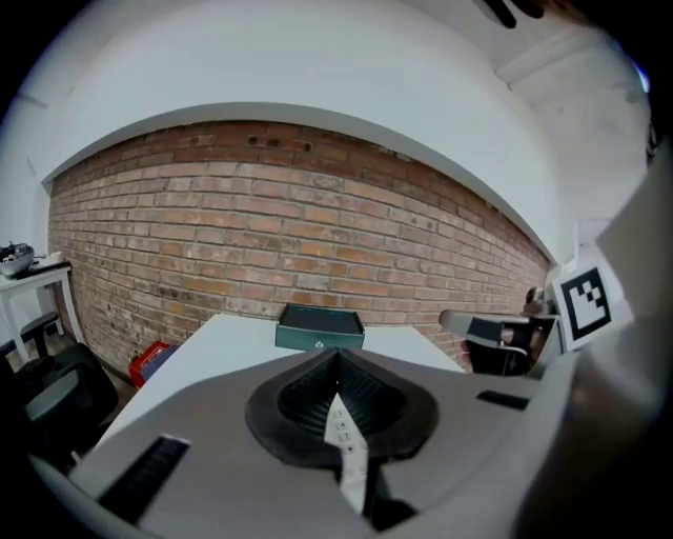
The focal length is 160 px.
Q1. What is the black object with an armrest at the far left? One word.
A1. Chair

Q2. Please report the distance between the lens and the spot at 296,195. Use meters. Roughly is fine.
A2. Around 0.49m

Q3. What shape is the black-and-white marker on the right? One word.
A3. Square

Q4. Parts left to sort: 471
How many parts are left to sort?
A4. 471 parts

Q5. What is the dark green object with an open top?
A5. It is a box or tray.

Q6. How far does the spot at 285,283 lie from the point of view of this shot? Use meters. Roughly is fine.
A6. Around 0.53m

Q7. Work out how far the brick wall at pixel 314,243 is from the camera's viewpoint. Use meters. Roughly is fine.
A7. Around 0.53m

